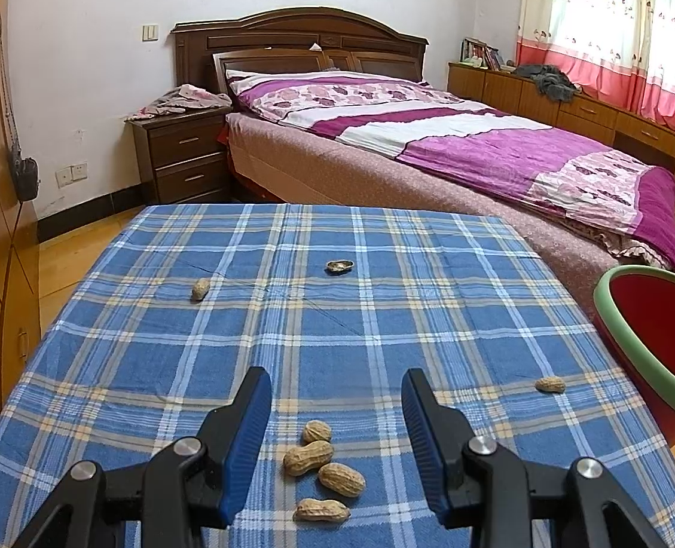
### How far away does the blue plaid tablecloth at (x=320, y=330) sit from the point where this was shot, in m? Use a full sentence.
The range from the camera to the blue plaid tablecloth at (x=320, y=330) is 0.32 meters.

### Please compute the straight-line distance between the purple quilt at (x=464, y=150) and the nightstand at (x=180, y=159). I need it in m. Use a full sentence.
The Euclidean distance from the purple quilt at (x=464, y=150) to the nightstand at (x=180, y=159) measures 1.27 meters.

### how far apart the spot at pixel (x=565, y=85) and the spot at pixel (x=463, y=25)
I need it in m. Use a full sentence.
The spot at pixel (x=565, y=85) and the spot at pixel (x=463, y=25) are 1.24 meters apart.

